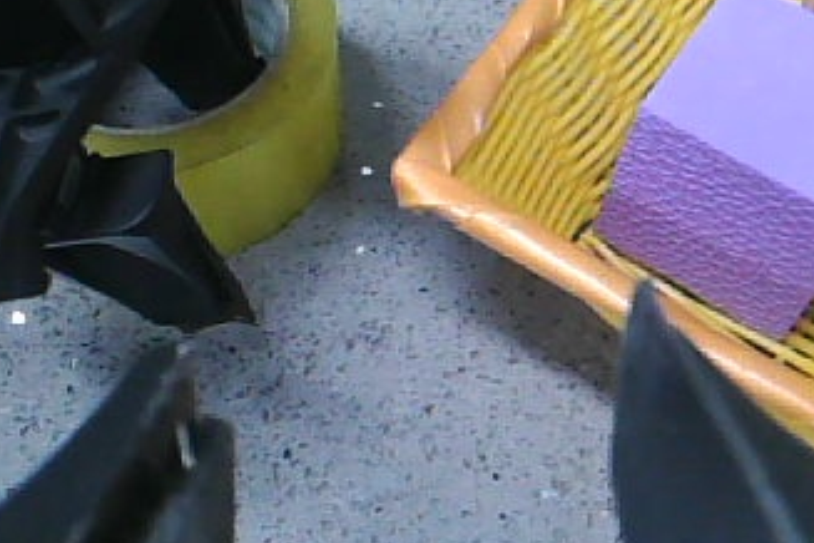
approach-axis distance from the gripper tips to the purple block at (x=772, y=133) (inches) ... 7.3
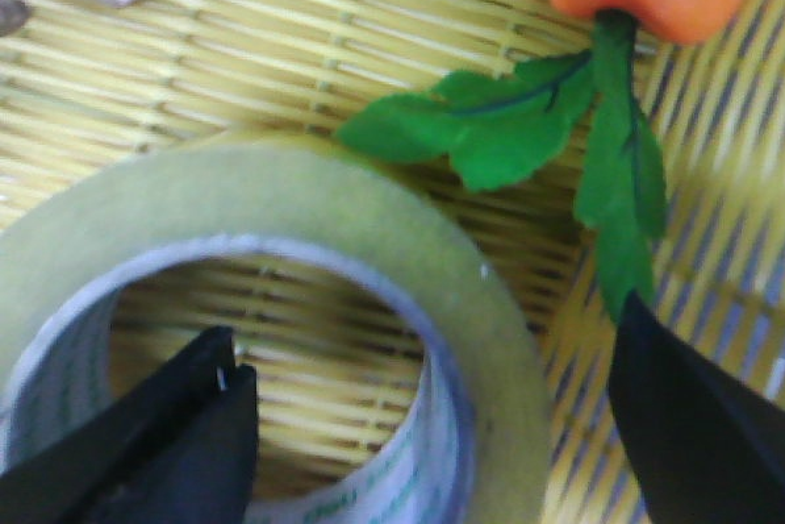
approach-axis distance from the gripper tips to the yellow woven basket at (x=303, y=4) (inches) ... 2.5
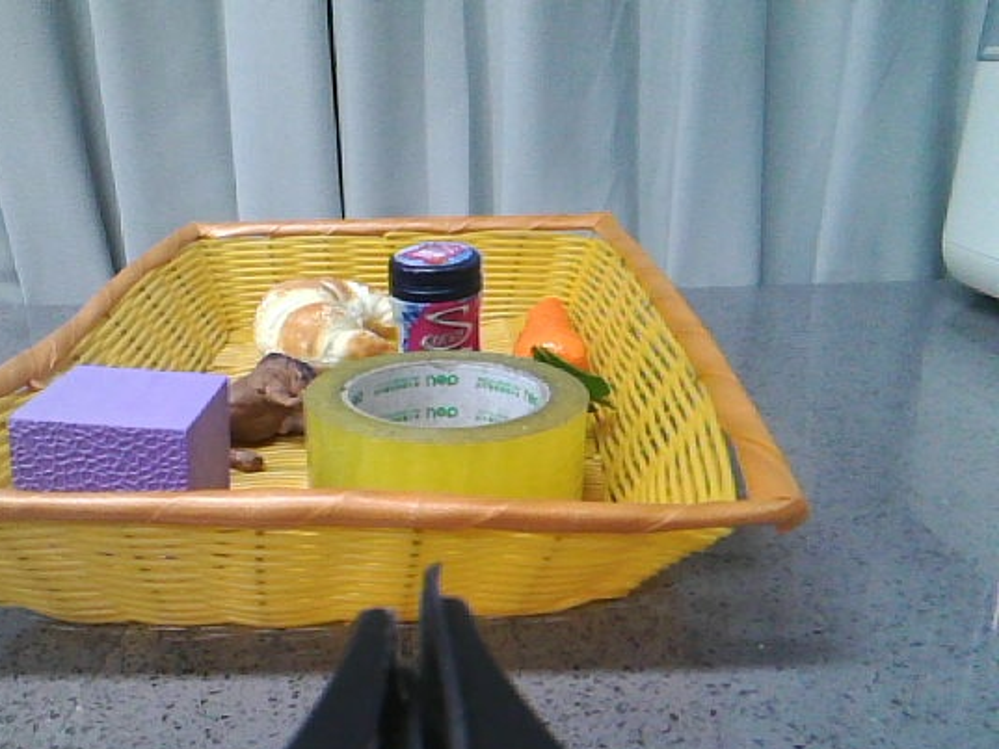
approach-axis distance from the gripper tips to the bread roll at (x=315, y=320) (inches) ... 15.4
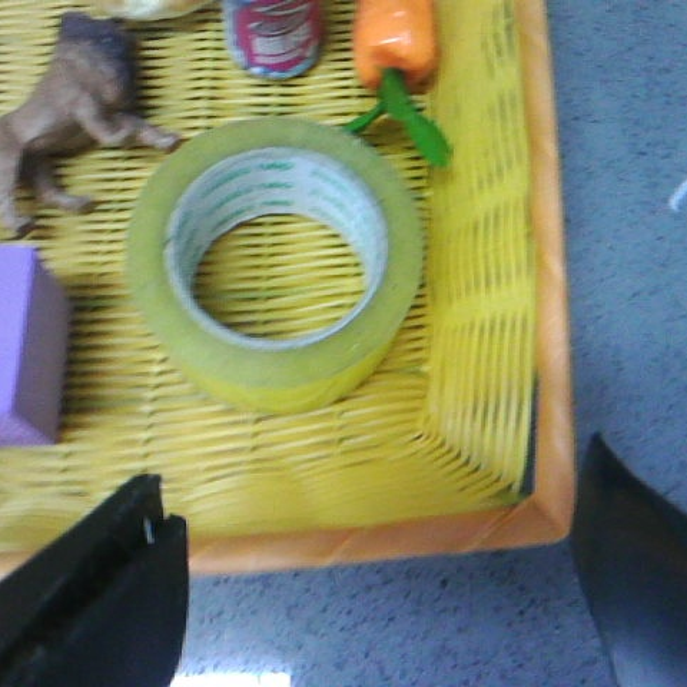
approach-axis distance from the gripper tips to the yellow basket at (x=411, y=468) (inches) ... 5.4
